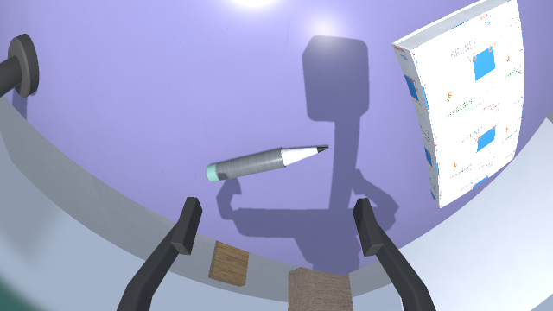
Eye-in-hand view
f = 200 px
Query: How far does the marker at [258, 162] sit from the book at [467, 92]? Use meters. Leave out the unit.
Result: 0.185
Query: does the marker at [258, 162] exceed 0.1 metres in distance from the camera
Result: yes
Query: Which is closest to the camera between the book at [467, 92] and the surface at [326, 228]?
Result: book at [467, 92]
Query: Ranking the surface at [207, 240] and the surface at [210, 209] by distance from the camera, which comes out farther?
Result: surface at [207, 240]
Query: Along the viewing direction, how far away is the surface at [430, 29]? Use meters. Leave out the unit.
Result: 0.099
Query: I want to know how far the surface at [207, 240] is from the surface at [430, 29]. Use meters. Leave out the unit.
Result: 2.492
